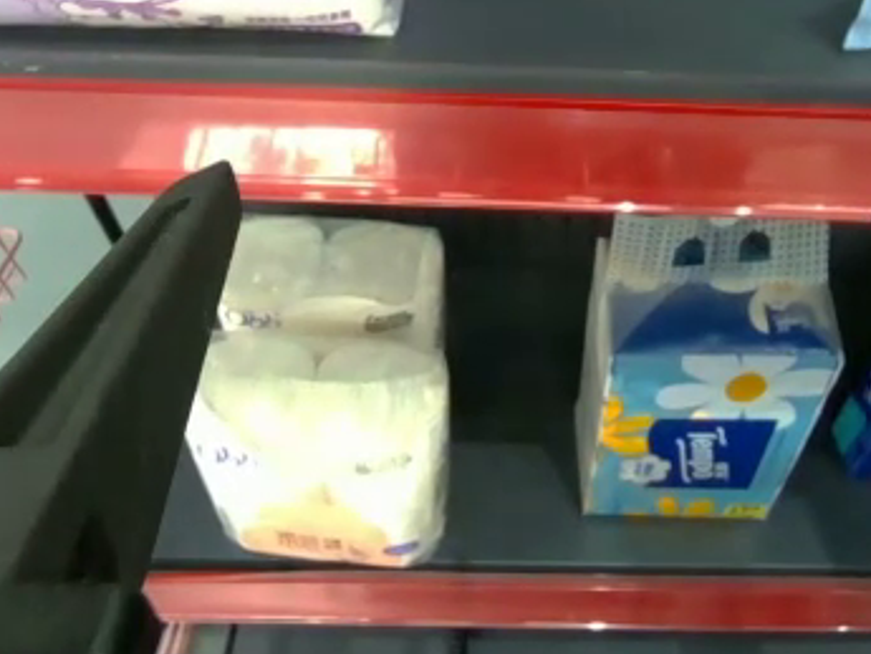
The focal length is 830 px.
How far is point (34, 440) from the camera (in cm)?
8.0
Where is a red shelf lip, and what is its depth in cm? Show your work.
Position in the image: (347, 145)
Endpoints: (500, 206), (504, 98)
Size in the image = sqrt((504 - 500)**2 + (206 - 98)**2) = 108 px
True size ~ 3.8 cm
Distance from the camera = focal length * true size / size in the image = 830 * 3.8 / 108 = 29.2 cm
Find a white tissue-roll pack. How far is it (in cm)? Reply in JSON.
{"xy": [314, 425], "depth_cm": 50.9}
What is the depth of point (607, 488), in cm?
59.2
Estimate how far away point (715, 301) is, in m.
0.499
